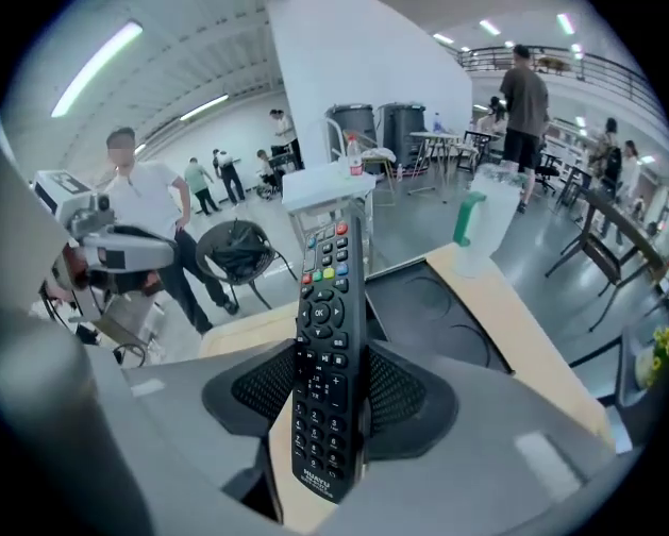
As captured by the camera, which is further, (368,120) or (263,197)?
(263,197)

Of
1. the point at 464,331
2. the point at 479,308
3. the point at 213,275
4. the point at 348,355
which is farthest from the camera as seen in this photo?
the point at 213,275

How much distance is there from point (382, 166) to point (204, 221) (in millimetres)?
4253

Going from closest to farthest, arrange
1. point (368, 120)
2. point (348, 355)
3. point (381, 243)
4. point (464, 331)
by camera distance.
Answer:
point (348, 355)
point (464, 331)
point (381, 243)
point (368, 120)

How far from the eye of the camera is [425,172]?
2.166 metres

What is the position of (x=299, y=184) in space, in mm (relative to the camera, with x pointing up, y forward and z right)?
(500, 887, -210)

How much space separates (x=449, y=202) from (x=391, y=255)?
3.574ft

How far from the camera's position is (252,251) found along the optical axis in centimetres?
101.1

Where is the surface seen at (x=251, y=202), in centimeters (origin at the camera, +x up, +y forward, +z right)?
(154.9, 342.0, -197.0)

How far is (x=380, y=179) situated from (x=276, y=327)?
2.346 metres

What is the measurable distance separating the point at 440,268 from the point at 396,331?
0.241 metres

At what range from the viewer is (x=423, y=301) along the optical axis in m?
0.236

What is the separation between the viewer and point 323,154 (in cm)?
156.3

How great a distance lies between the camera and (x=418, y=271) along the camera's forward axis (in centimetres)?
27.2

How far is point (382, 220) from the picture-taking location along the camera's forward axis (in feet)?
4.570

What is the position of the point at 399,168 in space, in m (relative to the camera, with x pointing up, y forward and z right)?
(1.363, 1.917, 0.895)

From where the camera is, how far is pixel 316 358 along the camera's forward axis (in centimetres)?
8.8

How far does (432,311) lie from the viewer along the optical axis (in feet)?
0.727

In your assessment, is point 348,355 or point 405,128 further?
point 405,128

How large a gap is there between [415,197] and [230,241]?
74.07 inches

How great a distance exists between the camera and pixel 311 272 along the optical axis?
0.108 meters

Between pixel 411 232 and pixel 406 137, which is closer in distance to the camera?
pixel 411 232

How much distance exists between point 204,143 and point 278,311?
212.79 inches
